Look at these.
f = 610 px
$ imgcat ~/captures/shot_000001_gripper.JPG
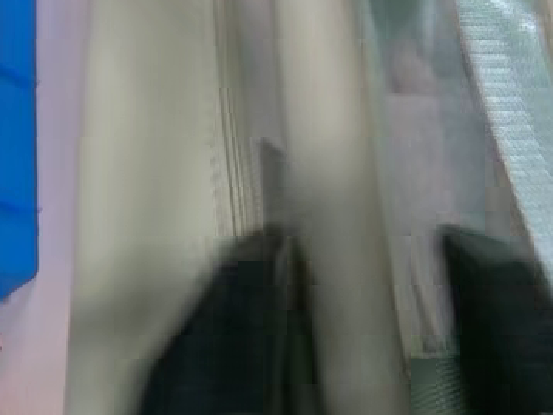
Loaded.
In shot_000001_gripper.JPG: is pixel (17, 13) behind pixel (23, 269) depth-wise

Yes

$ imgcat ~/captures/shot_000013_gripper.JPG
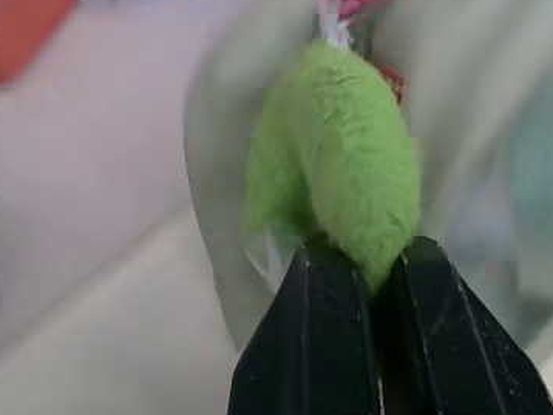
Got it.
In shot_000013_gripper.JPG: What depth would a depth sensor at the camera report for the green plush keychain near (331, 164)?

8.5 cm

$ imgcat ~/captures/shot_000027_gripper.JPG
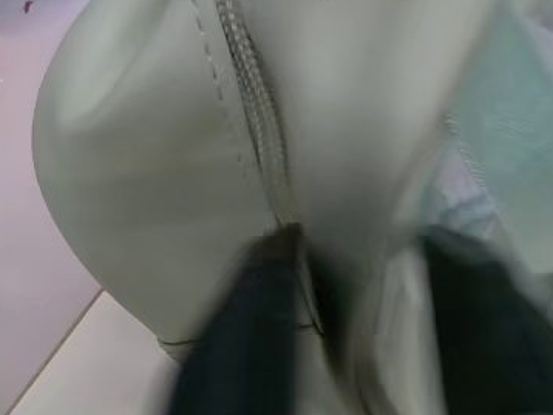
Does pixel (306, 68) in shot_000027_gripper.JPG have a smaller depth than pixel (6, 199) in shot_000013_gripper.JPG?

Yes

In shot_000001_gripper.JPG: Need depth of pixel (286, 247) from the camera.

9.1 cm

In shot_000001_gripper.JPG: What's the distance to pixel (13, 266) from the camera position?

41.7 cm

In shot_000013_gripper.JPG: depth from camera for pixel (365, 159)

8.2 cm

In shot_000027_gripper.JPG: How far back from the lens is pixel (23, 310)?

27.6 cm

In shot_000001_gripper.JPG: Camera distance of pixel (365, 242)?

9.2 cm

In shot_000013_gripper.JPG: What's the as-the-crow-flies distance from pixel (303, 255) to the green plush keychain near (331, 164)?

1.3 cm

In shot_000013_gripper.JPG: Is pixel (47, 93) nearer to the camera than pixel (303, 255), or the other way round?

Pixel (303, 255)

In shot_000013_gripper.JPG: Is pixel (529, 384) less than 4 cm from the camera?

No

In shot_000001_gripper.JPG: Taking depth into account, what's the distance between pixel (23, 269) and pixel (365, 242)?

38.2 cm

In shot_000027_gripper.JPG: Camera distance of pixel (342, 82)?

8.5 cm

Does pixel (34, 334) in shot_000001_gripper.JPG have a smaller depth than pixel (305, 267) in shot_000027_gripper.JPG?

No

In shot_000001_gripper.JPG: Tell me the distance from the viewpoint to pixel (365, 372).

8.5 cm

